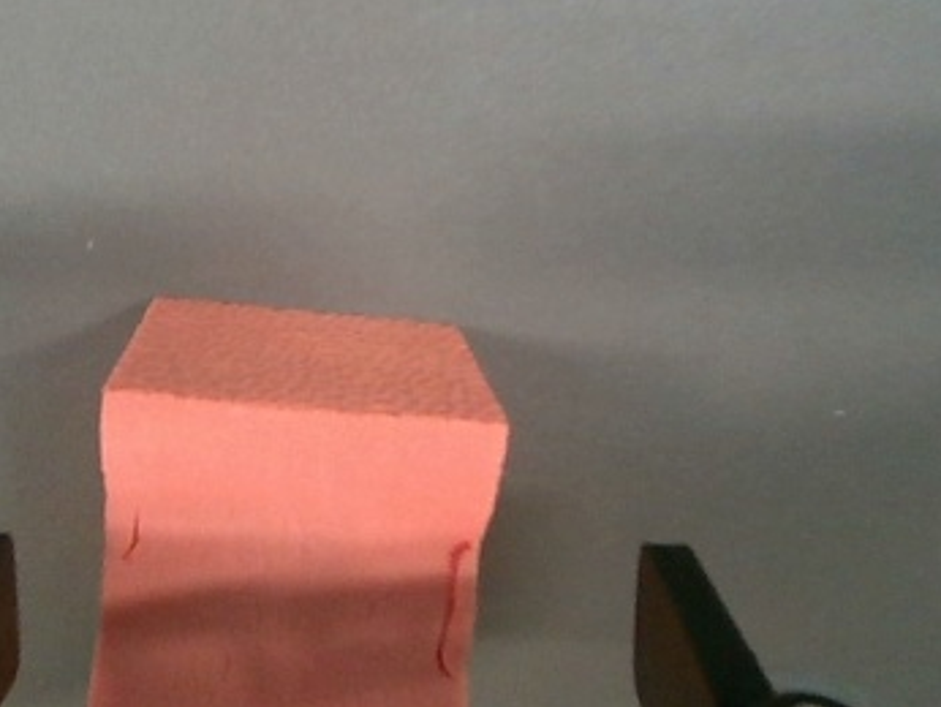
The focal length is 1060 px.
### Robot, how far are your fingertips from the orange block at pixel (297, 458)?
about 34 mm

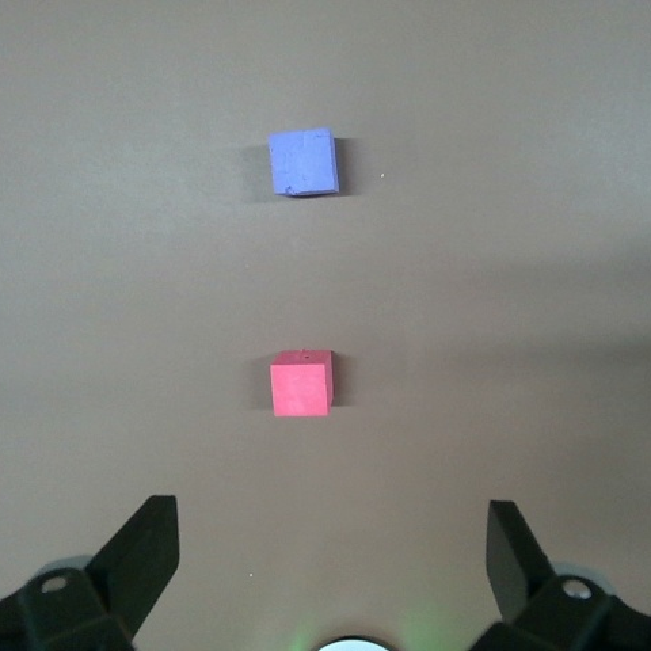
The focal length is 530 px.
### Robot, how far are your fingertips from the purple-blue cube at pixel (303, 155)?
about 431 mm

